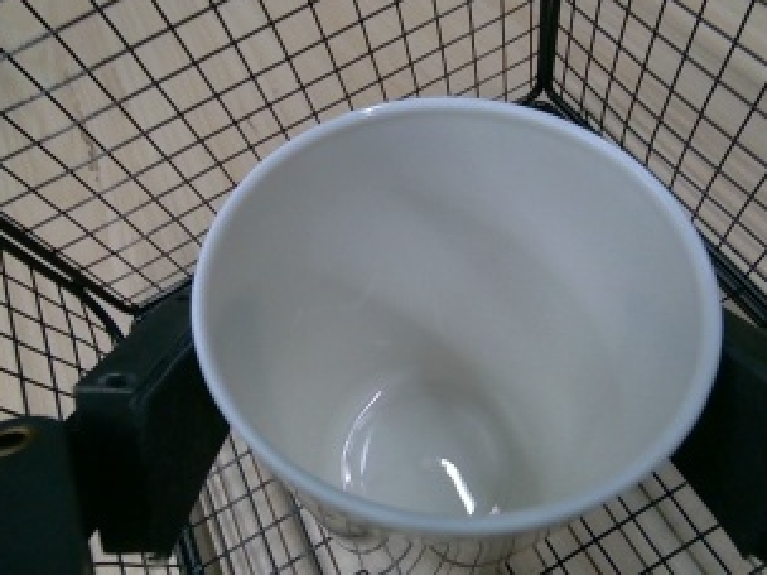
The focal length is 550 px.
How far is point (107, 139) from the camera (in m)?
0.289
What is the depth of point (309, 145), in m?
0.080
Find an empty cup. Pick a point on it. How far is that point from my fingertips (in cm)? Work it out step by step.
Where the fingertips would meet: at (423, 304), depth ≈ 11.2 cm
Empty cup: at (452, 321), depth ≈ 12.1 cm
Forward = object depth − fingertip depth = 12.1 − 11.2 = 0.9 cm
Right of the fingertips ≈ 0.7 cm
Down from the fingertips ≈ 0.4 cm
Distance = √(forward² + right² + down²) = √(0.9² + 0.7² + 0.4²) = 1.2 cm
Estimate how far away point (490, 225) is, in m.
0.094
